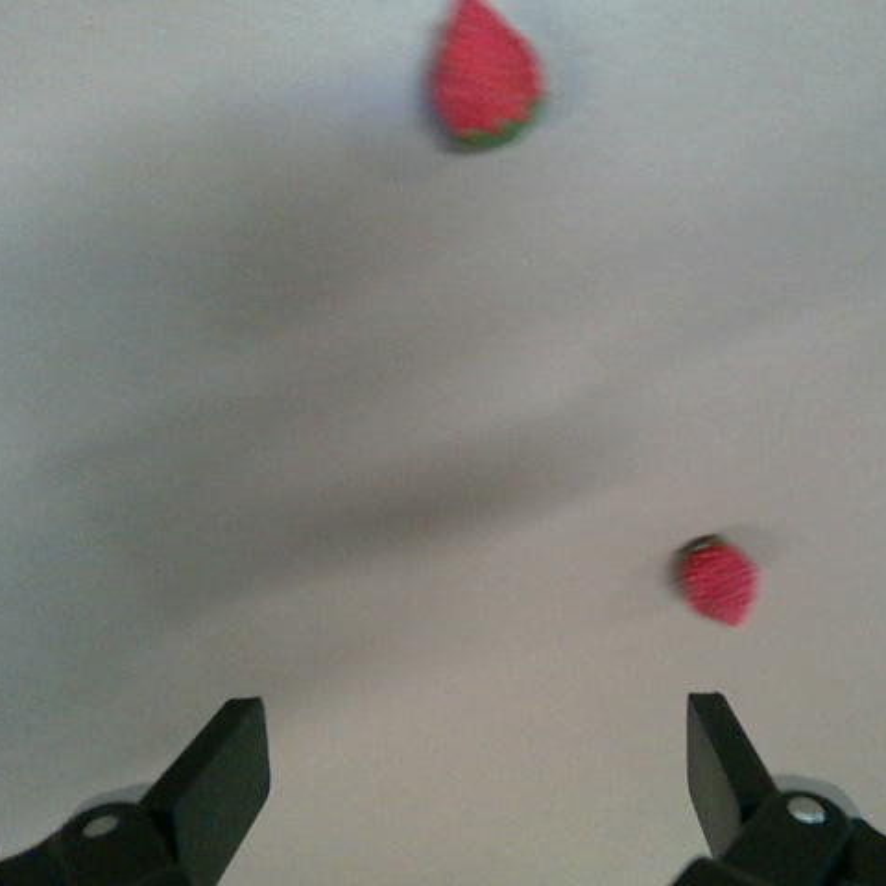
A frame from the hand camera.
distance, fingertips to the strawberry seen at (486, 78):
167mm.
